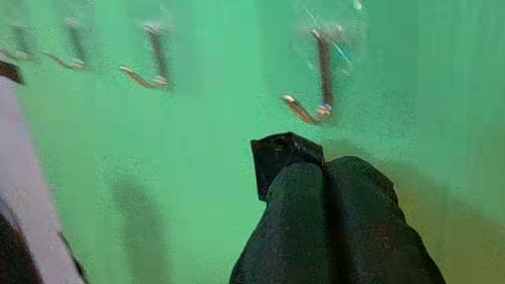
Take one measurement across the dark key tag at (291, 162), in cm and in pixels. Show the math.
Physical span ≈ 2.0 cm
Endpoints: (255, 170), (323, 156)
Span in pixels = √((323 − 255)² + (170 − 156)²) = 69 px
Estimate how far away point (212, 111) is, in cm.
15.3
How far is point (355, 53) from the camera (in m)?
0.10
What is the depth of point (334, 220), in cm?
7.8
